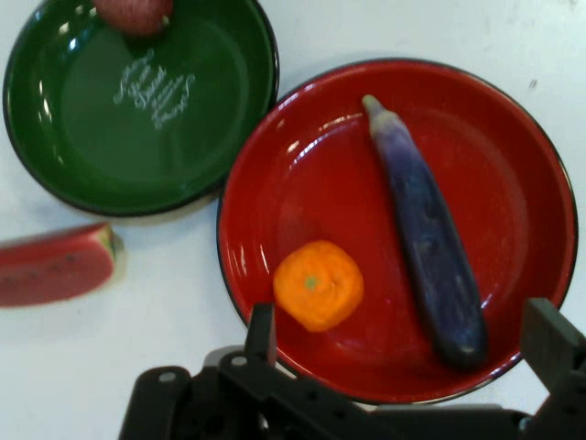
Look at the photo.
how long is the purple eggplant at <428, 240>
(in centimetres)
18.0
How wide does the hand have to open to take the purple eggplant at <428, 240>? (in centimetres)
4.0
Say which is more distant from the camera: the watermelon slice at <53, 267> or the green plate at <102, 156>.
green plate
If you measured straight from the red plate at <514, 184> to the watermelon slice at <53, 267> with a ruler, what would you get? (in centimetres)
33.0
